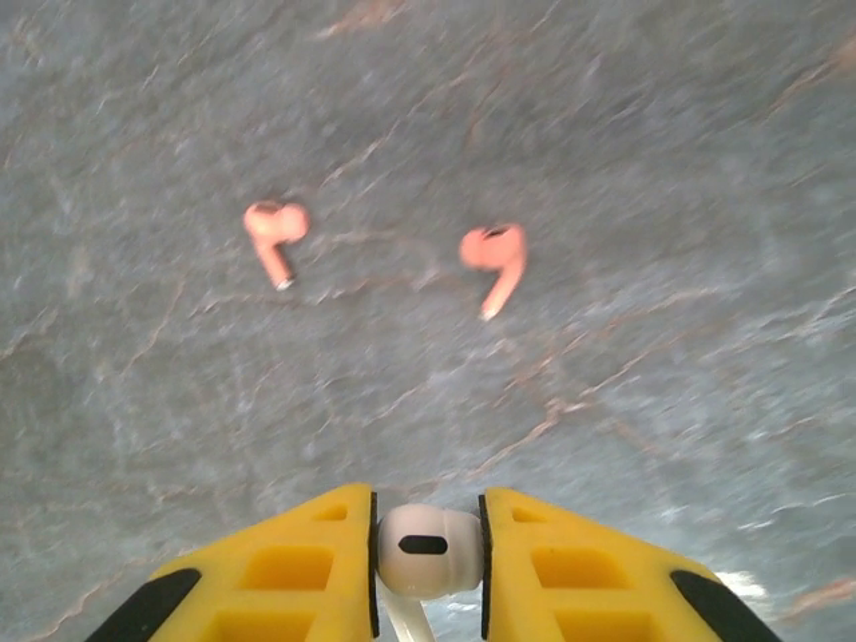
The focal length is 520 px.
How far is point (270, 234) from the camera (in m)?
0.20
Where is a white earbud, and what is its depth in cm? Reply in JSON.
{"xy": [430, 549], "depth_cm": 8.0}
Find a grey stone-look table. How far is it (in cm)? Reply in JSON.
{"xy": [669, 201], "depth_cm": 17.8}
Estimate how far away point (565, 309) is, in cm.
18.7
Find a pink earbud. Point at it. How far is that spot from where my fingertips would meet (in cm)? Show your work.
Where the fingertips would meet: at (435, 513), depth ≈ 9.3 cm
Pink earbud: at (274, 232), depth ≈ 19.6 cm
Ahead = object depth − fingertip depth = 19.6 − 9.3 = 10.3 cm
Right of the fingertips ≈ -6.0 cm
Down from the fingertips ≈ -6.7 cm
Straight-line distance = √(ahead² + right² + down²) = √(10.3² + (-6.0)² + (-6.7)²) = 13.7 cm
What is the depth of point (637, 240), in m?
0.18
